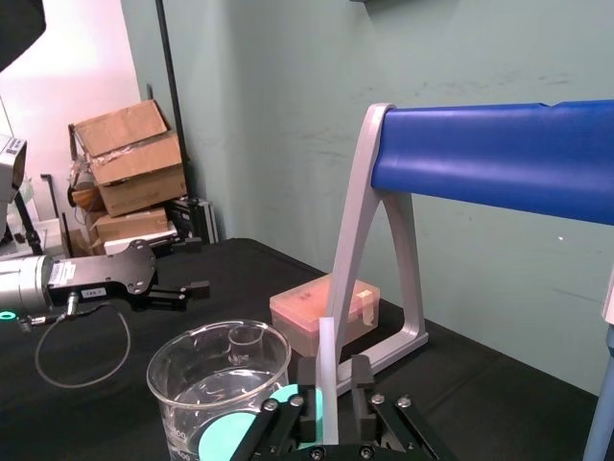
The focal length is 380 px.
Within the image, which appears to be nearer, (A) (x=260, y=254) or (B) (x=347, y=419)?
(B) (x=347, y=419)

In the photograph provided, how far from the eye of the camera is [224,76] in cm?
138.5

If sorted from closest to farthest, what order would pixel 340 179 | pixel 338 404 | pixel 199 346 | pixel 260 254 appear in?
pixel 199 346
pixel 338 404
pixel 260 254
pixel 340 179

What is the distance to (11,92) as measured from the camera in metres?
2.071

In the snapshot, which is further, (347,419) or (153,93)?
(153,93)

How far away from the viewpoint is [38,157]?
2207mm

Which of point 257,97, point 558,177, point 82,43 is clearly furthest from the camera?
point 82,43

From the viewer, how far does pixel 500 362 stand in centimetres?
41.0

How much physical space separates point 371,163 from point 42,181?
8.337 ft

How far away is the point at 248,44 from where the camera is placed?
118.9 cm

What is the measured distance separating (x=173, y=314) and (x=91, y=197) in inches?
67.95

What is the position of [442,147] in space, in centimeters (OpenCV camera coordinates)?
(9.9, -6.7, 28.3)

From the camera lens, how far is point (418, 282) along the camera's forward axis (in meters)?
0.421

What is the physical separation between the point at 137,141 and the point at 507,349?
5.386 feet

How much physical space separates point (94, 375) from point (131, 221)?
54.67 inches

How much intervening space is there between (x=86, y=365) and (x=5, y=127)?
2.319 metres

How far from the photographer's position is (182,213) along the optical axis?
1753 millimetres

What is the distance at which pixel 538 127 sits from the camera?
0.762 feet

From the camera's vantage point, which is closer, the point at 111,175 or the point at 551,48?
the point at 551,48

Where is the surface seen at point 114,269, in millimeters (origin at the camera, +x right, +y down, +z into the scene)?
(-201, 34, 384)

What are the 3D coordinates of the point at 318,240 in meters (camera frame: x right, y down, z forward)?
(0.022, 0.012, 1.154)

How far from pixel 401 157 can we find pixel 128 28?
100.05 inches

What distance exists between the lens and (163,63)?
1.907 metres
